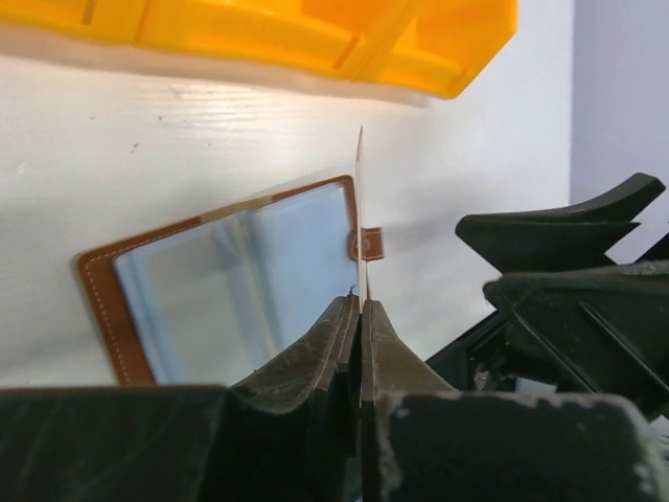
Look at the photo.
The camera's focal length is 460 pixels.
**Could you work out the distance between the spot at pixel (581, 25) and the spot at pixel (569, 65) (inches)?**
3.0 in.

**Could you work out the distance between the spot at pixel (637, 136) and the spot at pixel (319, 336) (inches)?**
27.9 in.

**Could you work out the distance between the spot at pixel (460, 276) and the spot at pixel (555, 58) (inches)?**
14.3 in.

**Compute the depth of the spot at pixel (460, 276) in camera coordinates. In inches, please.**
17.1 in.

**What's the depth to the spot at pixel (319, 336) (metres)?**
0.105 m.

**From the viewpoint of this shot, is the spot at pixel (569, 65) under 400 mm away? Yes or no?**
No.

